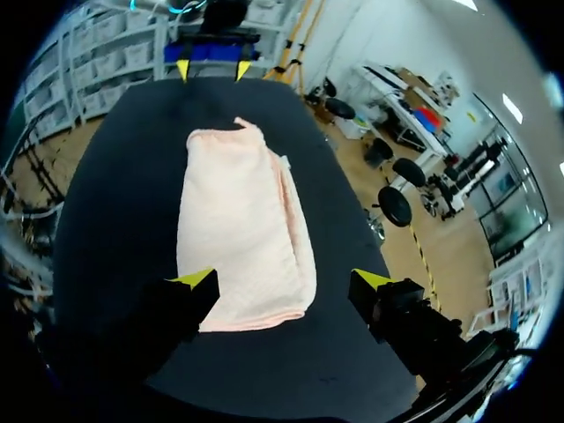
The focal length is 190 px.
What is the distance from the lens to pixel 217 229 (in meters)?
0.272

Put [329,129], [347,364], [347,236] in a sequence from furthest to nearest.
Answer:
[329,129] > [347,236] > [347,364]

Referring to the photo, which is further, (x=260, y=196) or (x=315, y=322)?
(x=260, y=196)

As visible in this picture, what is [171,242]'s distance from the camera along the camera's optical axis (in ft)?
0.812

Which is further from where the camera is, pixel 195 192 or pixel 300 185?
pixel 300 185

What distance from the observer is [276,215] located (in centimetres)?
31.4

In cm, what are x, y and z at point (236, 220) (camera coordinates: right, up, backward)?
(-8.0, -1.8, -28.9)

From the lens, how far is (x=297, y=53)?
1345mm

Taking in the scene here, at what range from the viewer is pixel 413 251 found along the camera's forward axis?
131.6cm

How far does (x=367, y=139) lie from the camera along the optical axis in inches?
78.57

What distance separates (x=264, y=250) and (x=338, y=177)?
0.254 metres

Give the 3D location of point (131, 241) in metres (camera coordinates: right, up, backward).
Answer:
(-0.253, -0.053, -0.222)

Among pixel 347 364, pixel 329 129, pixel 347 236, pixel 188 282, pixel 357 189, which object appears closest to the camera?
pixel 188 282

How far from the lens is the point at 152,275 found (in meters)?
0.210

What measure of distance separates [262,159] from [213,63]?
1418 mm

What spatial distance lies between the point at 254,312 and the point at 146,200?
0.863 feet

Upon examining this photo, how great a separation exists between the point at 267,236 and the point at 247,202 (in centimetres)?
6.7

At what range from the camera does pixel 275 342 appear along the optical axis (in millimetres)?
213

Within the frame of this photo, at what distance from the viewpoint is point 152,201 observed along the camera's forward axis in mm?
269

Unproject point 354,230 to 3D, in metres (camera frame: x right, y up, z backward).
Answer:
(0.137, -0.042, -0.355)

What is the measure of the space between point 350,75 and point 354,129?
0.804 m

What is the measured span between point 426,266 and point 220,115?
1838 mm
